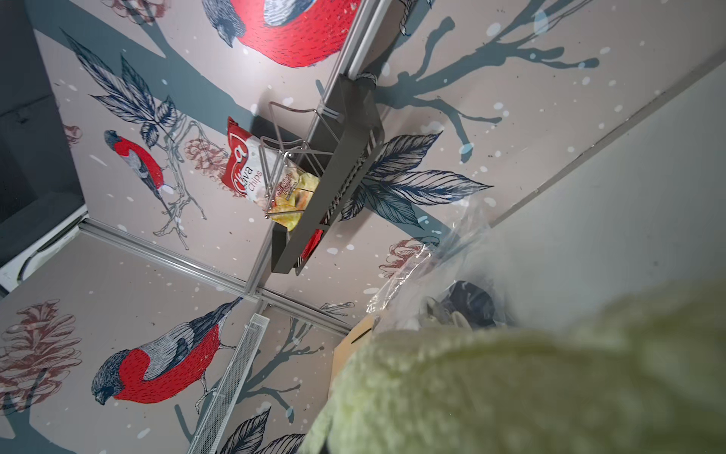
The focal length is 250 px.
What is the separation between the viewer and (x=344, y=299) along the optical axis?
93.7 cm

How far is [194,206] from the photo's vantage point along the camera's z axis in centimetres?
72.4

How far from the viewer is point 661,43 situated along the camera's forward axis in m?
0.37

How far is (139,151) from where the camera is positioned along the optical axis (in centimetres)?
62.3

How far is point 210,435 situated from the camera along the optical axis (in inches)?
26.20

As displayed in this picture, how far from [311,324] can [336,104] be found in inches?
31.92

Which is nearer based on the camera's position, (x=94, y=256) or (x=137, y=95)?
(x=137, y=95)

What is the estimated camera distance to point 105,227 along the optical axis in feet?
2.67

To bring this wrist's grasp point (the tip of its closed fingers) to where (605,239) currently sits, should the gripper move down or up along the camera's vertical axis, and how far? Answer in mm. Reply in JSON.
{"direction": "up", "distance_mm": 31}

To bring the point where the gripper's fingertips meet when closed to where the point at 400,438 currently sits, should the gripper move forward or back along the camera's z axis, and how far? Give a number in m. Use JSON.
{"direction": "back", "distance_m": 0.035}

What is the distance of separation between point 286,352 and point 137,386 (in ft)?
1.31

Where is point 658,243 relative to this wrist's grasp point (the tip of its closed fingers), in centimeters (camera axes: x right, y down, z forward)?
(34.5, -3.0, 20.2)

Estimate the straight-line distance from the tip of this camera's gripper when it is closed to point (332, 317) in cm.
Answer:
98.7

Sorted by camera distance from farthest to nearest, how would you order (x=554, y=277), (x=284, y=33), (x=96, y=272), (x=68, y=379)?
(x=96, y=272)
(x=68, y=379)
(x=284, y=33)
(x=554, y=277)

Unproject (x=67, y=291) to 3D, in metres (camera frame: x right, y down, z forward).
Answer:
(-0.835, 0.174, 0.714)

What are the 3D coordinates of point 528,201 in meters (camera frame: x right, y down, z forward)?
(0.334, -0.044, 0.516)

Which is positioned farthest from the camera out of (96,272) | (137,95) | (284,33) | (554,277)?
(96,272)

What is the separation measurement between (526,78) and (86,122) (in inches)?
36.43

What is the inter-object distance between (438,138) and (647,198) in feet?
1.03

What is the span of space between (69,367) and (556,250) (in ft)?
3.68

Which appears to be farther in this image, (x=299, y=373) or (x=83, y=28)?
(x=299, y=373)

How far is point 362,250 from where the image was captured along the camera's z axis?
2.496ft

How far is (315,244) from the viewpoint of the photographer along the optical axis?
50.7cm

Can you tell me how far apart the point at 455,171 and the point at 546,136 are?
167 mm

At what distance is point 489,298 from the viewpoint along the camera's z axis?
18.50 inches

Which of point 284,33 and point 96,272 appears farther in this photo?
point 96,272

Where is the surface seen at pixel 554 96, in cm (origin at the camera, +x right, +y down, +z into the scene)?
(32.5, -20.3, 43.3)
